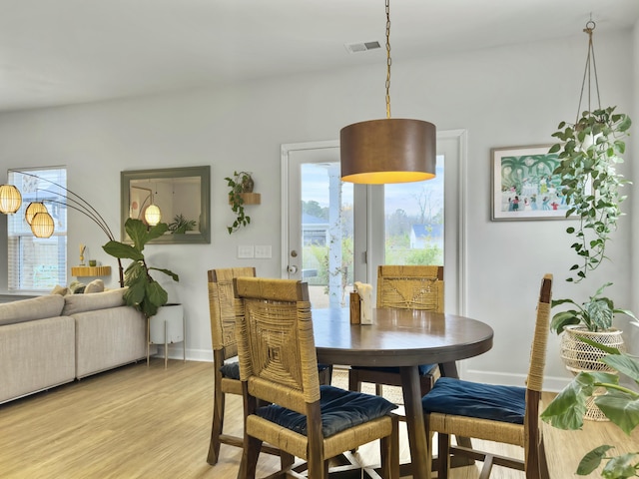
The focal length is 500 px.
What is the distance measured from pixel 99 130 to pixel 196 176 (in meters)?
1.39

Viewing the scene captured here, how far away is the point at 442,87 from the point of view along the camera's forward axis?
4.22 m

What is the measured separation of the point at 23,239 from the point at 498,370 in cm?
550

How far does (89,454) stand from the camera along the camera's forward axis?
2750 millimetres

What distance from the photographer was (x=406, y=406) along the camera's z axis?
2049 mm

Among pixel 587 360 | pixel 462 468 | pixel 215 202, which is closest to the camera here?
pixel 462 468

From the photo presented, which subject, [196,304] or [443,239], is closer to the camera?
[443,239]

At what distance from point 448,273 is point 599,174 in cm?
136

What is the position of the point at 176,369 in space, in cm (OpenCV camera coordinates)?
(-132, 120, 461)

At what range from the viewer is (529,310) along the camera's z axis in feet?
13.0

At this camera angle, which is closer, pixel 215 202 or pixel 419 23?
pixel 419 23

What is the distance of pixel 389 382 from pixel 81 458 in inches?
67.5

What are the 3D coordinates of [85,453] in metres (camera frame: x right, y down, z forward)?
(-1.30, 1.19, 2.76)

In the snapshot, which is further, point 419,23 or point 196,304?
point 196,304

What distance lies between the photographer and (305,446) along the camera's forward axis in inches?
68.1

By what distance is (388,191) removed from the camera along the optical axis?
4363mm

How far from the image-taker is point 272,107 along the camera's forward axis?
4777 mm

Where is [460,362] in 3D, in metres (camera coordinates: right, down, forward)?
(1.17, 1.03, 4.15)

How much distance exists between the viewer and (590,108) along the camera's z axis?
3.86m

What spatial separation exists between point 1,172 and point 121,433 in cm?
441

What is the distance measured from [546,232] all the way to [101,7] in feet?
11.9

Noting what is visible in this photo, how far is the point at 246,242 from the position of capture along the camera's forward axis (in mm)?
4859

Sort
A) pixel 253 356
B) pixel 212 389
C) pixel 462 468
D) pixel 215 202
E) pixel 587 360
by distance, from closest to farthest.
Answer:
pixel 253 356, pixel 462 468, pixel 587 360, pixel 212 389, pixel 215 202
